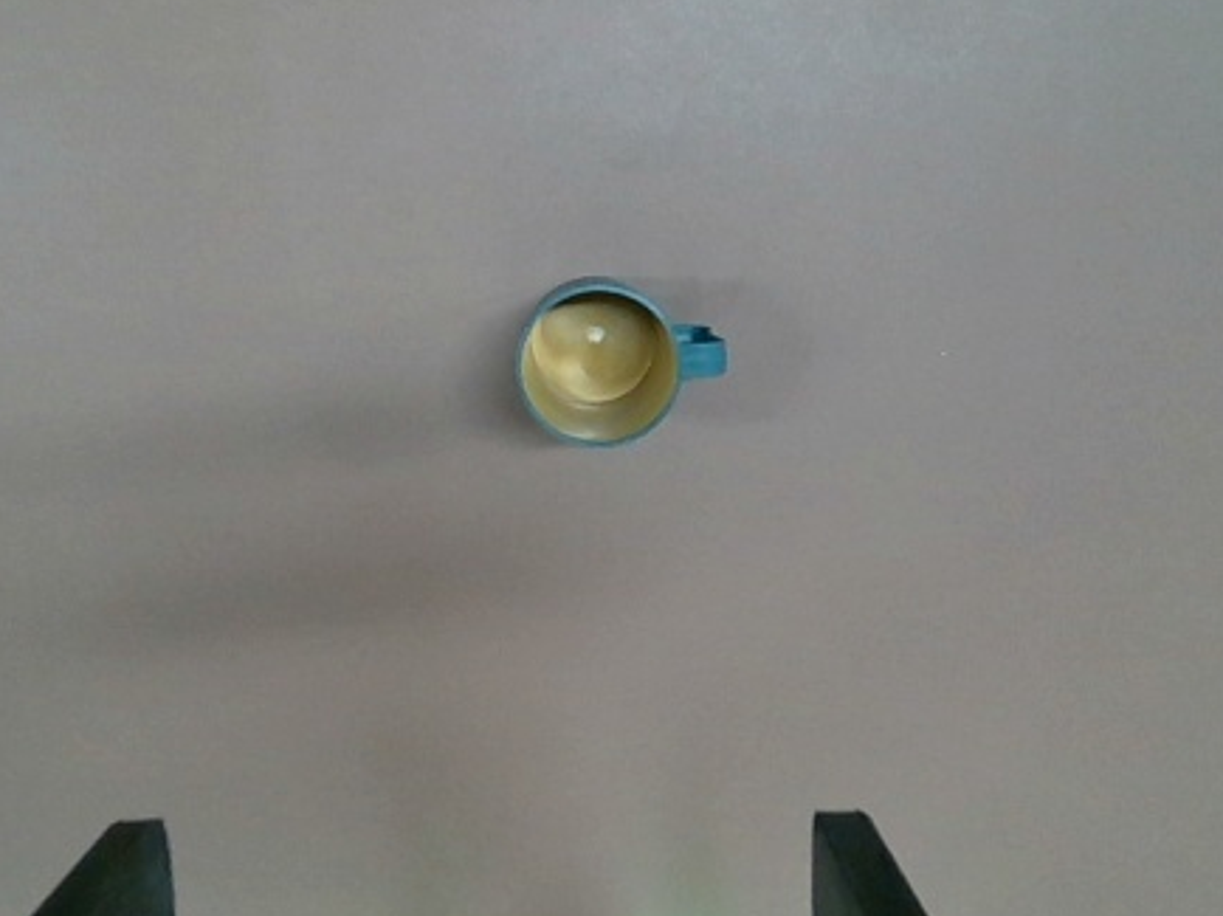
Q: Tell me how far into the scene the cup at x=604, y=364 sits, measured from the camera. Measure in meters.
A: 0.620
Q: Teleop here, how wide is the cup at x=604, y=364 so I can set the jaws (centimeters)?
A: 9.4
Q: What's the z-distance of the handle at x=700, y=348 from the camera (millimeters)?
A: 599
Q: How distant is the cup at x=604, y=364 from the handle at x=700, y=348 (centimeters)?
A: 5.6
